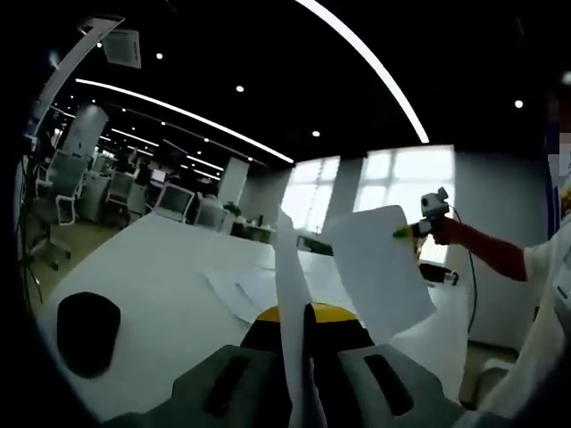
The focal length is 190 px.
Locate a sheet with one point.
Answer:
(290,294)

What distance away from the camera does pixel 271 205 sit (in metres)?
5.581

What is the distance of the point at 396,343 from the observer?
0.766 feet

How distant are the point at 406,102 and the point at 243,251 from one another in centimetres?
219.2

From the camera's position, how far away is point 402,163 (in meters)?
2.816

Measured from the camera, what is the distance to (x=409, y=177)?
8.697 ft

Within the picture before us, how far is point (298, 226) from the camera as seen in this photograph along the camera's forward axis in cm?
434.7

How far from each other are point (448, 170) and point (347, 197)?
1945 mm

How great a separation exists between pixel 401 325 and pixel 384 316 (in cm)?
4.4

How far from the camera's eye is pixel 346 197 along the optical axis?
3.543 metres

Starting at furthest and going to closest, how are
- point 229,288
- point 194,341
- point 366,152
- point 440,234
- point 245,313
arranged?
point 366,152
point 440,234
point 229,288
point 245,313
point 194,341

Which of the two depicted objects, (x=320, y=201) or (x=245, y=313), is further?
(x=320, y=201)

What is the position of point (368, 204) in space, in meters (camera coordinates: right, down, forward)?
(1.165, -0.174, 3.131)

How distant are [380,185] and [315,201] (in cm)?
158.1

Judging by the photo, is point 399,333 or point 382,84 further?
point 382,84

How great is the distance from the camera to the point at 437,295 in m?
0.700

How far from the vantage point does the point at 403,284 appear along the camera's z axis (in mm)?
374

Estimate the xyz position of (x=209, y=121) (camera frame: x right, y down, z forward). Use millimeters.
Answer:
(-1978, -1981, 3295)
